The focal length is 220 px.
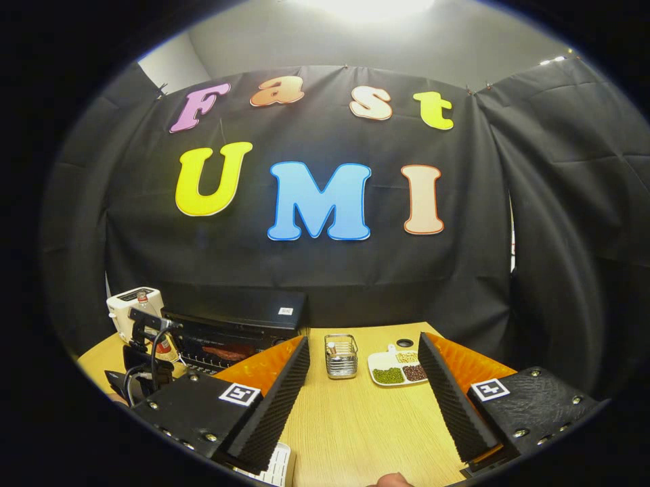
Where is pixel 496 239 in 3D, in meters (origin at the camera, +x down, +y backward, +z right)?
(-0.021, -0.668, 0.674)

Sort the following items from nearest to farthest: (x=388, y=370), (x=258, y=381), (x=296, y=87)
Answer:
(x=258, y=381) → (x=388, y=370) → (x=296, y=87)

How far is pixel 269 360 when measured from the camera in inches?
4.34

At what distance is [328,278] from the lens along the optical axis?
0.71 m

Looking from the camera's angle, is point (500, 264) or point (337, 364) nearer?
point (337, 364)

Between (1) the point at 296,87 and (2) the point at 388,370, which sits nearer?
(2) the point at 388,370

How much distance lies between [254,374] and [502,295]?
3.132ft

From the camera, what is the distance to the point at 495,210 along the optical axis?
0.67 m

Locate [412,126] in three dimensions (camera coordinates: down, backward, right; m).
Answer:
(-0.555, -0.721, 0.333)

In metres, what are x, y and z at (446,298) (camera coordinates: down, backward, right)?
(0.239, -0.705, 0.452)

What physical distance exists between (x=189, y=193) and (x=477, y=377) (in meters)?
0.91

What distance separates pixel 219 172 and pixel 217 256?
1.125ft

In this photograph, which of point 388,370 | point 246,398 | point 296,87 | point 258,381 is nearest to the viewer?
point 246,398

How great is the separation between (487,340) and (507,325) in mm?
119

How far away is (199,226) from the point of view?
707 millimetres

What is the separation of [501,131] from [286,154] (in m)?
0.96

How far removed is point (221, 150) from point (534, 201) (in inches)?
48.00

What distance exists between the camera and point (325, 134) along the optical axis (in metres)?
0.71

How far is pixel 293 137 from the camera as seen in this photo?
707 millimetres

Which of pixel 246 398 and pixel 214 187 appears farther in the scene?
pixel 214 187

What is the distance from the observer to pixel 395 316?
0.71 m

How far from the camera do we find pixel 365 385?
1.246ft

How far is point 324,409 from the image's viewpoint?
0.30m
